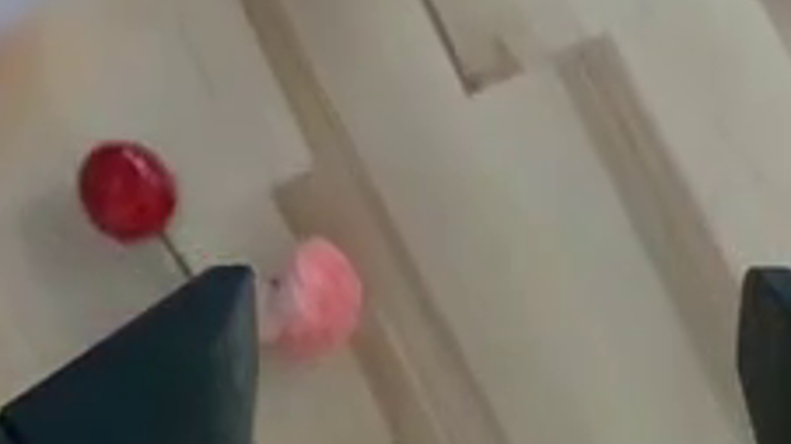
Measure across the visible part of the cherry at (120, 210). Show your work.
True size ≈ 2.0 cm
Edges: (88, 216), (175, 201)
Apparent size = √((175 − 88)² + (216 − 201)²) = 88 px
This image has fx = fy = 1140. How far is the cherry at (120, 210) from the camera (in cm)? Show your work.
Distance from the camera = focal length × true size ÷ apparent size = 1140 × 2.0 ÷ 88 = 25.9 cm
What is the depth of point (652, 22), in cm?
31.4
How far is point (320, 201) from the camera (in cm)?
29.2
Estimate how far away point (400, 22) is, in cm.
30.4
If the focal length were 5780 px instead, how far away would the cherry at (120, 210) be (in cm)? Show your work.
Distance from the camera = focal length × true size ÷ apparent size = 5780 × 2.0 ÷ 88 = 131.4 cm
